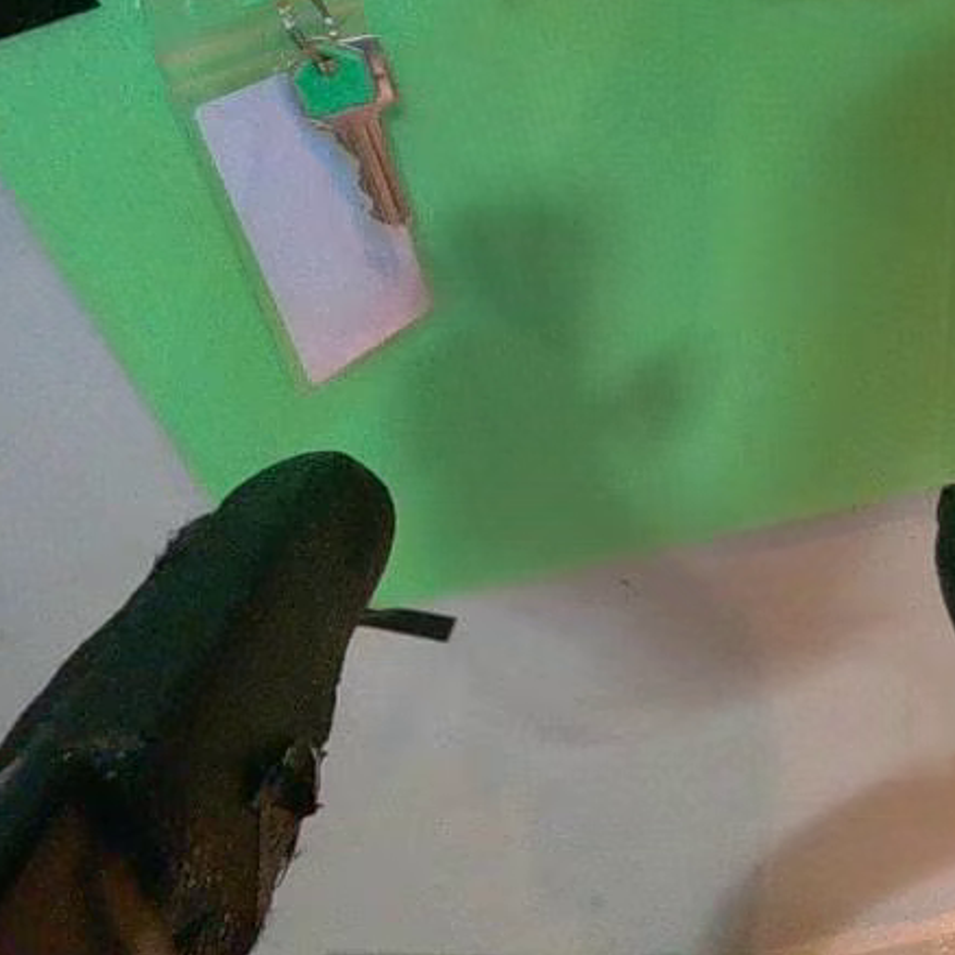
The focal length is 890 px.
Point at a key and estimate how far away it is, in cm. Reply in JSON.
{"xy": [343, 86], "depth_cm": 22.9}
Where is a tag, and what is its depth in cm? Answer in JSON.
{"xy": [343, 275], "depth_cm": 25.2}
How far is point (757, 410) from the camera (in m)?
0.343
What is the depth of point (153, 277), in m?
0.277
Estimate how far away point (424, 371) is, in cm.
31.2
